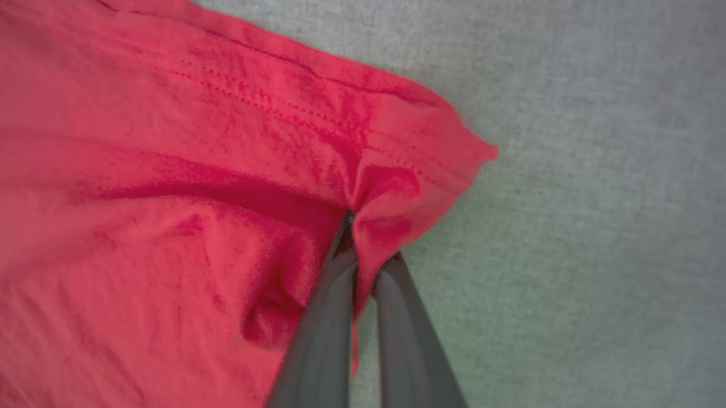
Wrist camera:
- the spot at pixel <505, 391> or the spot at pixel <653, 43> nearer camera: the spot at pixel <653, 43>
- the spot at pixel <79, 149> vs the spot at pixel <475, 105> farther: the spot at pixel <79, 149>
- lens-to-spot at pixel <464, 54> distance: 9 cm
